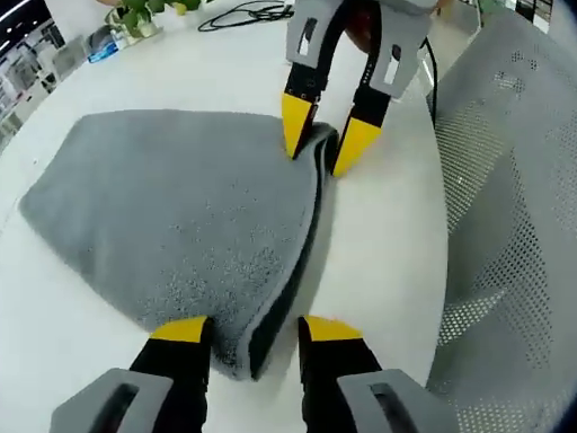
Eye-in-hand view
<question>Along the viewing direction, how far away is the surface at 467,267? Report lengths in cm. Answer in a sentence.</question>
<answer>The depth of the surface at 467,267 is 13.2 cm.</answer>
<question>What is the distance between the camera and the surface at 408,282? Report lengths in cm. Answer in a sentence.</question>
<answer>The surface at 408,282 lies at roughly 13.3 cm from the camera.</answer>
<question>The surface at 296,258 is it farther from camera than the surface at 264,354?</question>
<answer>yes</answer>
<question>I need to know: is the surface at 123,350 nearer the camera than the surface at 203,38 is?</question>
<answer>yes</answer>
